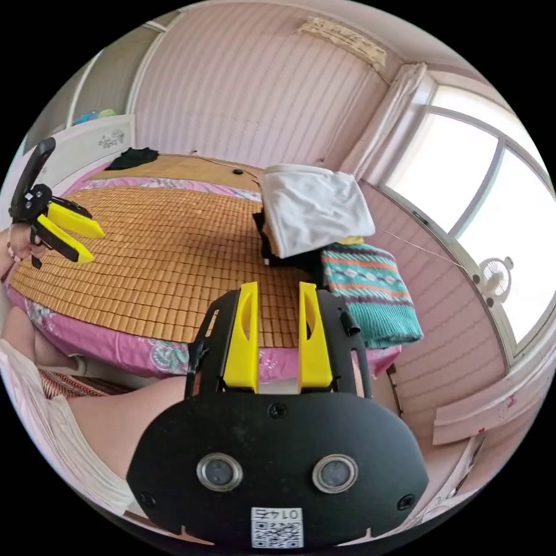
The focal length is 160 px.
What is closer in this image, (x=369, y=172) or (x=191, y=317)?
(x=191, y=317)

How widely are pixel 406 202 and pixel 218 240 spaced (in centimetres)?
173.5

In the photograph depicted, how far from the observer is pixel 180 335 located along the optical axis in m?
0.320

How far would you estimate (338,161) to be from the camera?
1.608 m

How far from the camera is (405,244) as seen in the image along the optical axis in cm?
108.5

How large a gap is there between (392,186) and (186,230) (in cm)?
211.7

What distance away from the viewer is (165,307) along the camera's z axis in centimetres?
34.6

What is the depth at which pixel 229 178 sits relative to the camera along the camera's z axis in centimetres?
107.1

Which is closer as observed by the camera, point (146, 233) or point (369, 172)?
point (146, 233)

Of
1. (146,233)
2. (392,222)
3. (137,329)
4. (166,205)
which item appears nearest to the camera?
(137,329)

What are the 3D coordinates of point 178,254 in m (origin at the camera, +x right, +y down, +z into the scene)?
(-0.322, -0.094, 0.461)

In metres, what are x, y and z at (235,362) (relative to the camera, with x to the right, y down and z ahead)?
(-0.019, 0.035, 0.066)

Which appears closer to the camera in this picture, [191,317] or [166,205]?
[191,317]

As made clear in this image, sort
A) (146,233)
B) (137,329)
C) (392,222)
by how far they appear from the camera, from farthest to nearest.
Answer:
1. (392,222)
2. (146,233)
3. (137,329)

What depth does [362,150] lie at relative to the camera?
49.76 inches

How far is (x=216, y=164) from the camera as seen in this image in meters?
1.267

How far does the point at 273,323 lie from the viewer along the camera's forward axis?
43.0cm

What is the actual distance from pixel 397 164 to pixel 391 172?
4.72 inches

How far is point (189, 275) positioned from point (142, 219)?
15.71 inches

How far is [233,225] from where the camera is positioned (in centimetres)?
66.3

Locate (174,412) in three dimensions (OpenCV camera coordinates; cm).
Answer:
(-3.6, 4.5, 3.9)

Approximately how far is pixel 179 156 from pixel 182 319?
1906 millimetres

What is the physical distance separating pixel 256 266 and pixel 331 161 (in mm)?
1931
